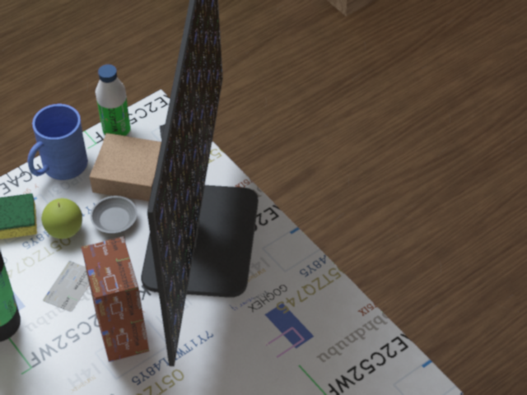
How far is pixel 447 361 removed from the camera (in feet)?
8.717

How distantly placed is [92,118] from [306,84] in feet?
1.751

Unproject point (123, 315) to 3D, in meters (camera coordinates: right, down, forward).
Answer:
(-0.204, 0.172, 1.855)

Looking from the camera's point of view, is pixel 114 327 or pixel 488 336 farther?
pixel 488 336

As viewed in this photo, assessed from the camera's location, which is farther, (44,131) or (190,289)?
(44,131)

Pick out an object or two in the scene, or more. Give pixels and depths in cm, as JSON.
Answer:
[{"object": "box", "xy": [125, 167], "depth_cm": 212.5}]

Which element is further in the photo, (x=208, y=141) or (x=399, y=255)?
(x=399, y=255)

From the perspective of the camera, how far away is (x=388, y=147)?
9.942 feet

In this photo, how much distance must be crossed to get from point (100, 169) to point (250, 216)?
0.263m

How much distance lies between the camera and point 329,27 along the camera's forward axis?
329.2 cm

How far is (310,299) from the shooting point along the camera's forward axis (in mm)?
2003

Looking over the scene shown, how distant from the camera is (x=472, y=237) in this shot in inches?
112.55

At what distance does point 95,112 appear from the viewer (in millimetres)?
3120

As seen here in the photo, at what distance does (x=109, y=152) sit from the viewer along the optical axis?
7.041 ft

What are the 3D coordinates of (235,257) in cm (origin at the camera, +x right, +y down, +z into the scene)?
(-4.4, 9.6, 204.4)

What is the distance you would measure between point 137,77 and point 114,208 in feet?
3.675

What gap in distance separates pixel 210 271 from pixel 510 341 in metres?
0.912

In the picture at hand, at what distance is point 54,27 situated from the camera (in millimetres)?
3311
